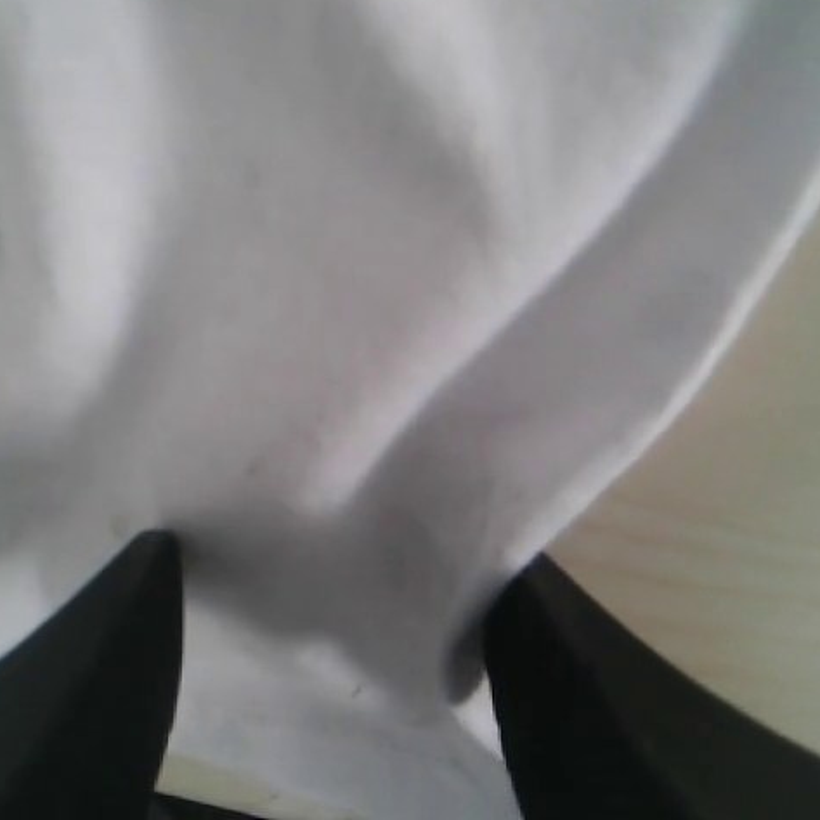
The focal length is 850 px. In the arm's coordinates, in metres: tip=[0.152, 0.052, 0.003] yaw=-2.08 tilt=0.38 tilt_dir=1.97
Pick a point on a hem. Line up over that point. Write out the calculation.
Hem: pixel (370, 595)
Where the gripper would land: (352, 571)
Error right in the image ~ 0.003 m
Error up in the image ~ -0.004 m
Image right, in the arm's axes = (cos(yaw), sin(yaw)) = (cos(-2.08), sin(-2.08)) = (-0.487, -0.873)
Image up, in the arm's axes = (-sin(yaw), cos(yaw)) = (0.873, -0.487)
Move = error right * image right + error up * image up = 0.003 * (-0.487, -0.873) + (-0.004) * (0.873, -0.487) = (-0.005, -0.001) m
Goal = tip + move = (0.152, 0.052) + (-0.005, -0.001) = (0.147, 0.051) m
Distance to move = sqrt((-0.005)**2 + (-0.001)**2) = 0.005 m
Lined up already (within 0.02 m)? 0.005 < 0.02, so yes
